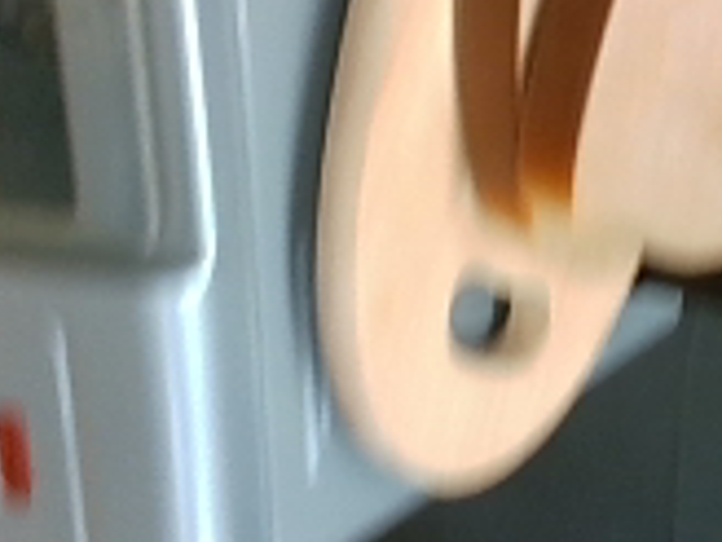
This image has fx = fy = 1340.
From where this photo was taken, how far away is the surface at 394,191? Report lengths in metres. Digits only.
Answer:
0.236
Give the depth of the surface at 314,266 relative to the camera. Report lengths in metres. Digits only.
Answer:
0.239
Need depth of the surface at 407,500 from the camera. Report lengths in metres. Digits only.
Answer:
0.290
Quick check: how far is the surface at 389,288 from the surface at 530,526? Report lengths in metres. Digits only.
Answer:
0.408
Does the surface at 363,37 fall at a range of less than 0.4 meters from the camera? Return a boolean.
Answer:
True
